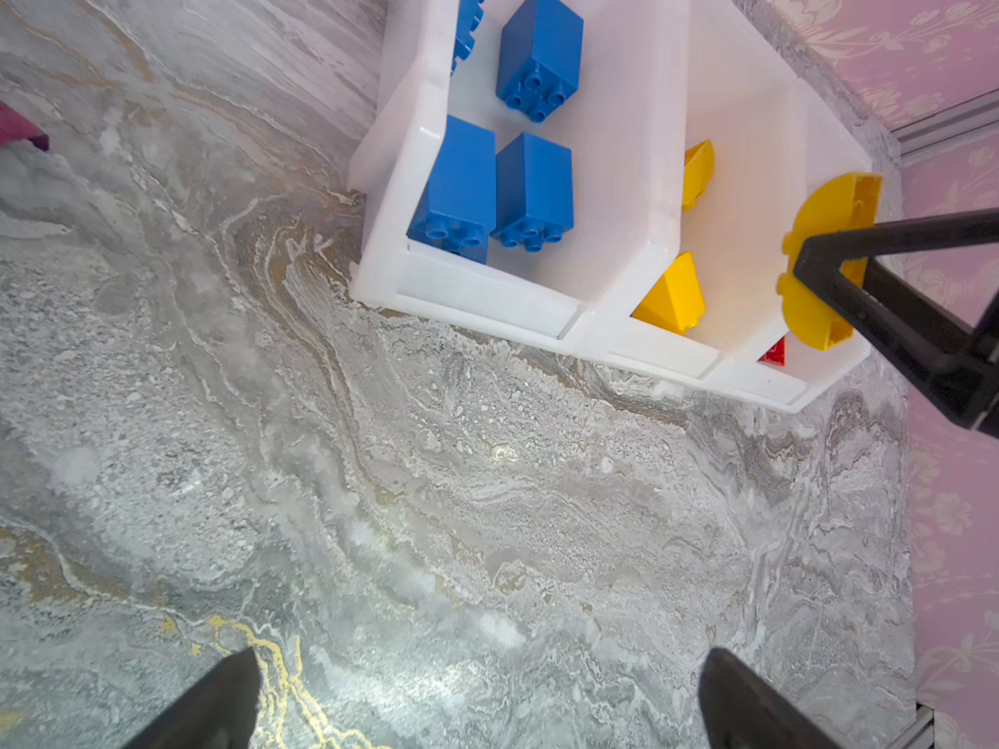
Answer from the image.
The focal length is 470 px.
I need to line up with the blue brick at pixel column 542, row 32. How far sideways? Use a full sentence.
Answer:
Relative to the jaws, the side-to-side position of the blue brick at pixel column 542, row 32 is 3.1 centimetres right.
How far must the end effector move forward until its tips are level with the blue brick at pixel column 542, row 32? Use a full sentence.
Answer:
The approach depth from the fingertips to the blue brick at pixel column 542, row 32 is about 22.2 centimetres.
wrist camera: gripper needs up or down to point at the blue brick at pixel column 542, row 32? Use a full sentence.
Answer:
Going by the hand-eye camera, the hand must shift toward the blue brick at pixel column 542, row 32 up.
